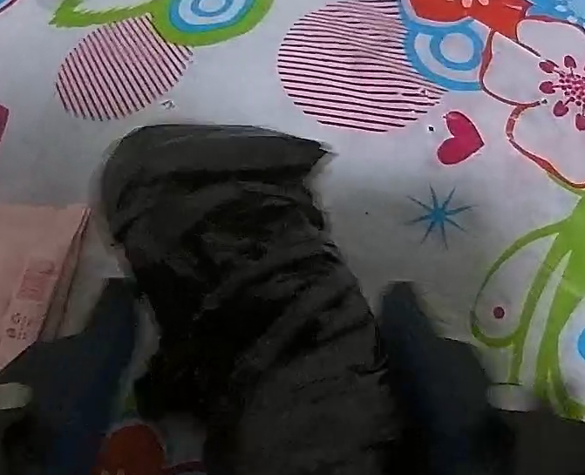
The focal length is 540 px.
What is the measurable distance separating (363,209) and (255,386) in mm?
67

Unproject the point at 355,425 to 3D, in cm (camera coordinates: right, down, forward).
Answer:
(1.0, 3.1, 8.4)

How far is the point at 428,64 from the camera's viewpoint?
16.7 centimetres

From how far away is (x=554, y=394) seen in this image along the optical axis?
4.51 inches

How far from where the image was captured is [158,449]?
0.389 ft

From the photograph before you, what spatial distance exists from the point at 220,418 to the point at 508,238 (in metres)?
0.09

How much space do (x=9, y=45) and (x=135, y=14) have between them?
6.1 cm

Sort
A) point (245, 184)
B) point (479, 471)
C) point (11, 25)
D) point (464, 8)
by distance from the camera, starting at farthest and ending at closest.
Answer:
point (11, 25)
point (464, 8)
point (245, 184)
point (479, 471)

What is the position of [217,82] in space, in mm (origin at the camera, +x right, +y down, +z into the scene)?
(-25, -51, 172)

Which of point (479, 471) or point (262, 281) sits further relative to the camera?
point (262, 281)

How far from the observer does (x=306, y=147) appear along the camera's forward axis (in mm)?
127

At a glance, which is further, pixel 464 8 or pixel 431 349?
pixel 464 8

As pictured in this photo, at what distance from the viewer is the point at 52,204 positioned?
155 mm

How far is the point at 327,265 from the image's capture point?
0.11 metres

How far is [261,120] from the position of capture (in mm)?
162

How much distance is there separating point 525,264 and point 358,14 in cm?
10.8

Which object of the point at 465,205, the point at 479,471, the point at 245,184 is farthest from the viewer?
the point at 465,205

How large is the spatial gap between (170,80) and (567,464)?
0.16 metres

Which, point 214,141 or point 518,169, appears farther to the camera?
point 518,169

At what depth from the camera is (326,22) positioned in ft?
0.59

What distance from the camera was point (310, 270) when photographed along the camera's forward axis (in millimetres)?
106

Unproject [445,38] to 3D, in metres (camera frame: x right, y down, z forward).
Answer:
(0.054, -0.067, 0.171)
